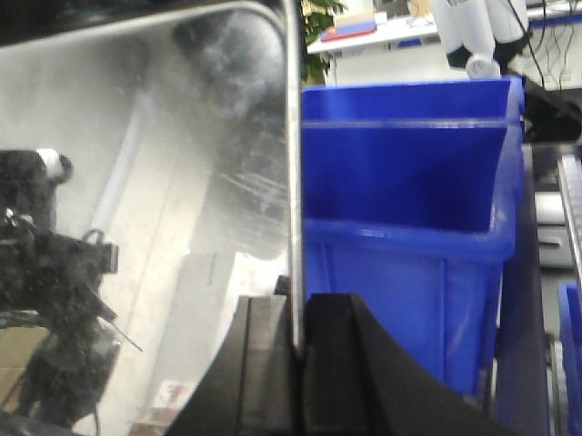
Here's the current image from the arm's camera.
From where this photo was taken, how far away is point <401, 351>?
roughly 9.3 cm
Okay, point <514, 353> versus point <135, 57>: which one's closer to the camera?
point <135, 57>
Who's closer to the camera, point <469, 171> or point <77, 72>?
point <77, 72>
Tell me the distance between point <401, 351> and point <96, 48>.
roughly 22.8 cm
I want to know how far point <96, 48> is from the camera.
roughly 24.2 cm
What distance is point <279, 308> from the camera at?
roughly 11.3 cm
